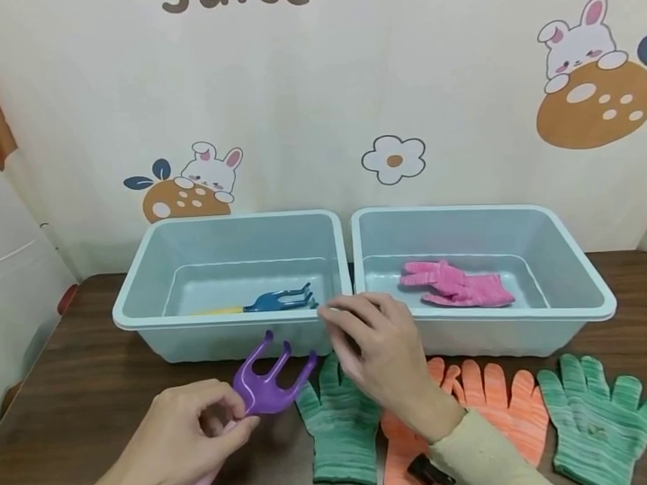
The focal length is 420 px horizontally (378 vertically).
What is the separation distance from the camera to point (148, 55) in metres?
0.458

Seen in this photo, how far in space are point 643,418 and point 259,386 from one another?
1.467 feet

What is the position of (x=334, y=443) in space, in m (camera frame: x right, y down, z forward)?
(0.012, 0.260, 0.512)

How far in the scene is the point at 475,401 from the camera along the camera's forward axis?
0.551 meters

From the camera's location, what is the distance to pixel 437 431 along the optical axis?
419 mm

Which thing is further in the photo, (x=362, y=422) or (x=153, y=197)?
(x=153, y=197)

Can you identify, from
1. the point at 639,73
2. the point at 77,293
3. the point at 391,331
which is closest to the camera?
the point at 391,331

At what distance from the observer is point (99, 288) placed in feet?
2.327

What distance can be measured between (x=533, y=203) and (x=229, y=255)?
47.7 centimetres

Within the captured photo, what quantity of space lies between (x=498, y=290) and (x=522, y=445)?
23.7 centimetres

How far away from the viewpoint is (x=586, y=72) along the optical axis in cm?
51.2

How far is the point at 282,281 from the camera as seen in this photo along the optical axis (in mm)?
715

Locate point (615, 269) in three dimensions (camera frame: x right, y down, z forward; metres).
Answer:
(0.490, 0.049, 0.741)

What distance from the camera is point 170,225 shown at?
0.630m

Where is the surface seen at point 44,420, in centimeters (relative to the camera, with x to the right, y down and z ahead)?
(-35.9, 25.3, 53.5)

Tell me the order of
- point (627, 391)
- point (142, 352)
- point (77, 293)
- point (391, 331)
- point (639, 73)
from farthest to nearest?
1. point (77, 293)
2. point (142, 352)
3. point (627, 391)
4. point (639, 73)
5. point (391, 331)

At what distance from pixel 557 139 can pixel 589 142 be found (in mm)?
45

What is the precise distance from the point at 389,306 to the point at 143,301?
32.7 cm

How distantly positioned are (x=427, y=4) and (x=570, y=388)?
1.757ft

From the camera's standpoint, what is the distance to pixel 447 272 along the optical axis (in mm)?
688

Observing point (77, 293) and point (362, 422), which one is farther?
point (77, 293)

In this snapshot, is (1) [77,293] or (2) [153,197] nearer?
(2) [153,197]

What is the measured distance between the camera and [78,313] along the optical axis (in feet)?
2.207
